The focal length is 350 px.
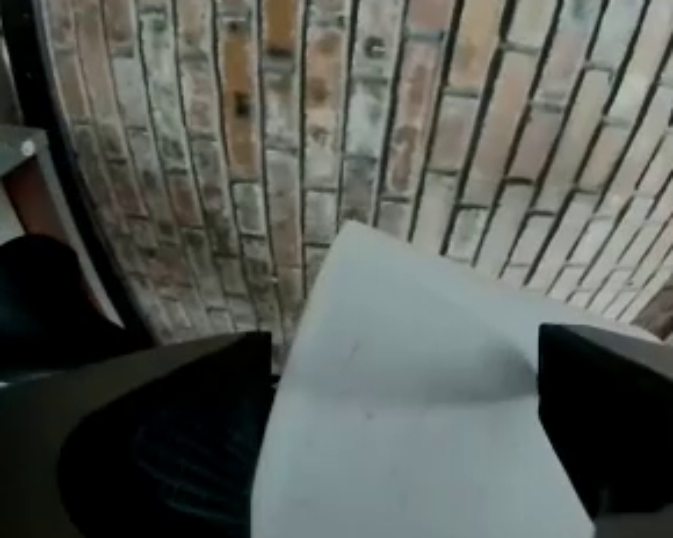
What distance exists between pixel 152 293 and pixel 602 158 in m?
0.965

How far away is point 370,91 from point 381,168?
0.117m

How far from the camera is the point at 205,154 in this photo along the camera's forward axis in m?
0.516

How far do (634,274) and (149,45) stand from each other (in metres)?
0.954

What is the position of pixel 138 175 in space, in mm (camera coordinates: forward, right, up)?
(577, -348, 143)

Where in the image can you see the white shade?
(409, 464)

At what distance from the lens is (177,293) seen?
2.698ft

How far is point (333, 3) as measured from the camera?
1.054 feet

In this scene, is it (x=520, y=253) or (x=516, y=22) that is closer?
(x=516, y=22)

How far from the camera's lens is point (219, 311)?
842mm

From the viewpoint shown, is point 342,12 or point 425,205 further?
point 425,205

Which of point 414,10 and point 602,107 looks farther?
point 602,107

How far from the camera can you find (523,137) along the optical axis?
404 mm

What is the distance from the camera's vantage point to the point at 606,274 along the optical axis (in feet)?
1.929

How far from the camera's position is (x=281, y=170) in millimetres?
513

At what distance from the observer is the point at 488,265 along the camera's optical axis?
599 millimetres

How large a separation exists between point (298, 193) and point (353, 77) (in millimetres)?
209

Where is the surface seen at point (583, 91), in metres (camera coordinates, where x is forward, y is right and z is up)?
(0.337, 0.317, 0.215)
